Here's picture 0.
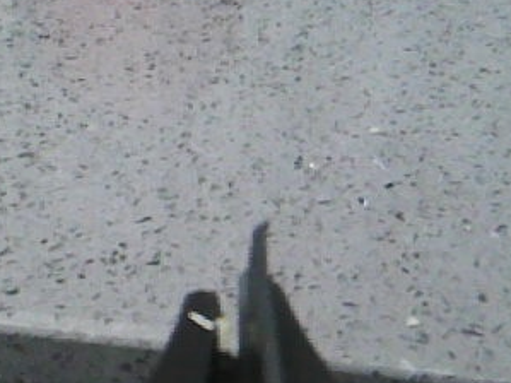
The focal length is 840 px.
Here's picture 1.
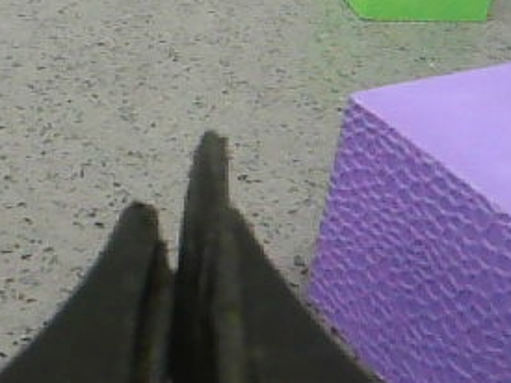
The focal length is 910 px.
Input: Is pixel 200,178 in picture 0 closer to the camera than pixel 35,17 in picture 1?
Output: Yes.
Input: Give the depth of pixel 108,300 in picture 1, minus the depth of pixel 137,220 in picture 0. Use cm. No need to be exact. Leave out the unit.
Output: -10
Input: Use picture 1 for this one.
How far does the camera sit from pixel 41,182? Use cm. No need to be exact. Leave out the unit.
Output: 26
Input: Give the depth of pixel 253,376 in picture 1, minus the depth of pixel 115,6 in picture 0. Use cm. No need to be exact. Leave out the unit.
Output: -20
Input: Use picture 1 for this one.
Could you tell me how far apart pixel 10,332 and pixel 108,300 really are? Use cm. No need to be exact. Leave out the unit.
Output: 12
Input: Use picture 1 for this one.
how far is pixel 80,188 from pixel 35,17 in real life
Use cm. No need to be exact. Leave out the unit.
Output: 12
